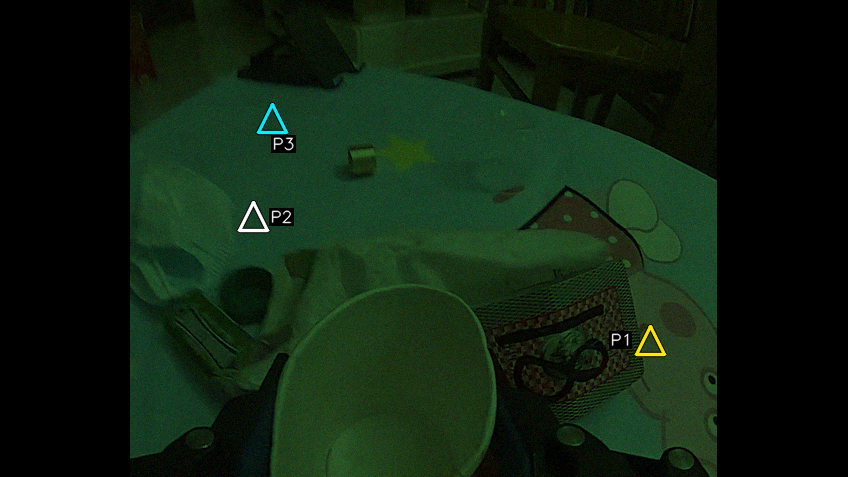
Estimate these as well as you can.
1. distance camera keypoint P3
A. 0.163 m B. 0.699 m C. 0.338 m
C
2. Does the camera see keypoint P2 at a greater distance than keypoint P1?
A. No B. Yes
B
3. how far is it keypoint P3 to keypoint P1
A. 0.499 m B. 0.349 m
B
